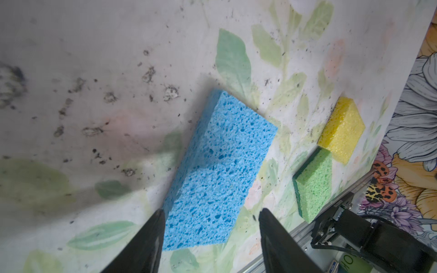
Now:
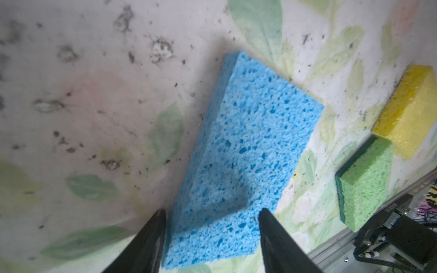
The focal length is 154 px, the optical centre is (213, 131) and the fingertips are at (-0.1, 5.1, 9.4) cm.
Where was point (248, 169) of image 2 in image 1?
[224, 171]
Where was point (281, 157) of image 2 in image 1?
[248, 163]
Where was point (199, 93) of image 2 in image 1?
[194, 120]
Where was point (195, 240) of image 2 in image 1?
[182, 227]
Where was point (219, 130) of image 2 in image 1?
[205, 142]
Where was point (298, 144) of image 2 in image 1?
[260, 154]
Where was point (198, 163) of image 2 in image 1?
[188, 165]
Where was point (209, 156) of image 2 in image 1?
[198, 160]
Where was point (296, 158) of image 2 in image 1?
[258, 164]
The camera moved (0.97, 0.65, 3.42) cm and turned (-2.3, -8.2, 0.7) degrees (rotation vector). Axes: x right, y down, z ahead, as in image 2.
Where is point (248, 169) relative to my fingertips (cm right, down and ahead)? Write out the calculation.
Same point in image 1: (224, 171)
Lens distortion: small
With the camera's turn undone = (224, 171) rotated by (2.3, 8.2, -0.7) degrees = (247, 165)
Shift in y = 165 − 169 = -4 px, too small to triangulate
Depth by eye ≈ 9.1 cm
Right of the camera = (x − centre x) × depth / focal length = (248 − 213) × 9.1 / 154 = 2.1 cm
Down from the camera = (y − centre y) × depth / focal length = (169 − 131) × 9.1 / 154 = 2.2 cm
From the fingertips = (right, down, depth) − fingertips = (2.1, 2.2, 9.1) − (-0.1, 5.1, 9.4) = (2.2, -2.9, -0.3) cm
Between the fingers? no
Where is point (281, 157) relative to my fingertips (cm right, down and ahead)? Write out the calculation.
Same point in image 1: (248, 163)
Lens distortion: small
With the camera's turn undone = (248, 163) rotated by (2.3, 8.2, -0.7) degrees = (272, 157)
Shift in x = 272 − 281 = -9 px, too small to triangulate
Depth by eye ≈ 9.9 cm
Right of the camera = (x − centre x) × depth / focal length = (281 − 213) × 9.9 / 154 = 4.4 cm
Down from the camera = (y − centre y) × depth / focal length = (157 − 131) × 9.9 / 154 = 1.7 cm
From the fingertips = (right, down, depth) − fingertips = (4.4, 1.7, 9.9) − (-0.1, 5.1, 9.4) = (4.5, -3.4, 0.5) cm
Between the fingers? no
